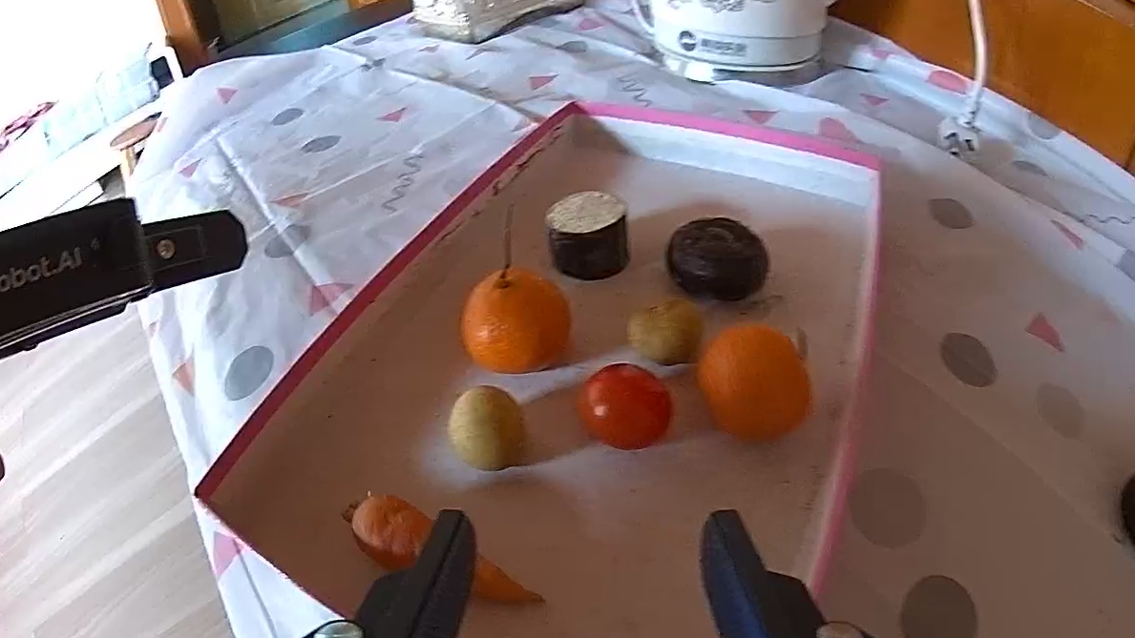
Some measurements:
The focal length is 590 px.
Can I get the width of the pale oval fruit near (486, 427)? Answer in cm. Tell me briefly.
Close to 2.5 centimeters.

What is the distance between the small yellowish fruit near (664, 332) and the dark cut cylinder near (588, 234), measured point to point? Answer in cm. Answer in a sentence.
I get 6.0 centimeters.

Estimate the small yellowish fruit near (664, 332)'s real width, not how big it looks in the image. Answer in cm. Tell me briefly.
Roughly 2.8 centimeters.

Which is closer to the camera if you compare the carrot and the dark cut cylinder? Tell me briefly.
the carrot

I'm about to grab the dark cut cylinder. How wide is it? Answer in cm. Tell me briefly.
Something like 3.5 centimeters.

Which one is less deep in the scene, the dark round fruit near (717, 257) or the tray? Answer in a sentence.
The tray is nearer the lens.

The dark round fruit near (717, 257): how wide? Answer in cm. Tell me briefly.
4.4 centimeters or so.

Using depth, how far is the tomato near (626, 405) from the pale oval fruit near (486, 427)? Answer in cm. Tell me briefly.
Estimated: 4.6 centimeters.

